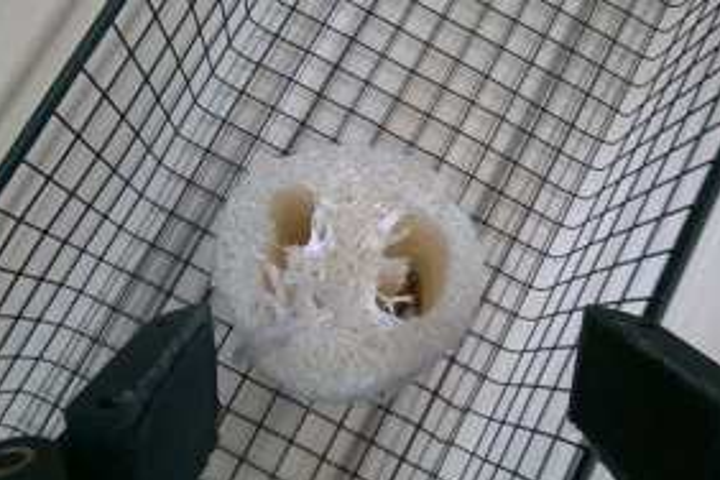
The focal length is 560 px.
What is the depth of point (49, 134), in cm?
20.0
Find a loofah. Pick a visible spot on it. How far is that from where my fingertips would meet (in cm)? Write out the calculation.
Where the fingertips would meet: at (394, 343), depth: about 11.4 cm
Loofah: at (348, 251), depth: about 12.5 cm
Forward = object depth - fingertip depth = 12.5 - 11.4 = 1.1 cm
Right of the fingertips: about -0.9 cm
Down from the fingertips: about -2.0 cm
Straight-line distance = sqrt(forward^2 + right^2 + down^2) = sqrt(1.1^2 + (-0.9)^2 + (-2.0)^2) = 2.5 cm
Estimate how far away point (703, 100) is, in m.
0.221
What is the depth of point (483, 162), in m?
0.212
